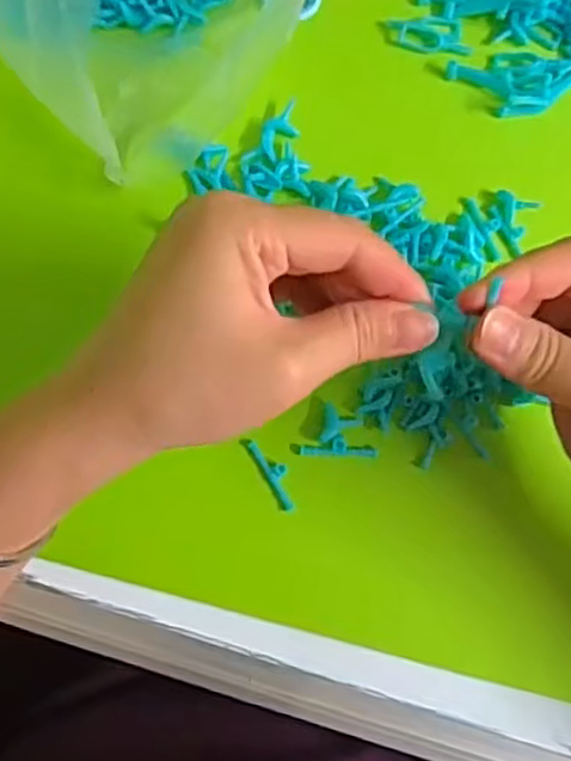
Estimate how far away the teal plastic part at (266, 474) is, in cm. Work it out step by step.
Edge pixels: (249, 438), (293, 511)
Actual span ~ 3.6 cm
Apparent span = sqrt((293 - 249)**2 + (511 - 438)**2) = 85 px
Focal length ~ 790 px
Distance = focal length * actual span / apparent span = 790 * 3.6 / 85 = 33.5 cm
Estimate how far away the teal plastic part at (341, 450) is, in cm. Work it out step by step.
Edge pixels: (294, 448), (378, 452)
Actual span ~ 3.7 cm
Apparent span = sqrt((378 - 294)**2 + (452 - 448)**2) = 84 px
Distance = focal length * actual span / apparent span = 790 * 3.7 / 84 = 34.8 cm
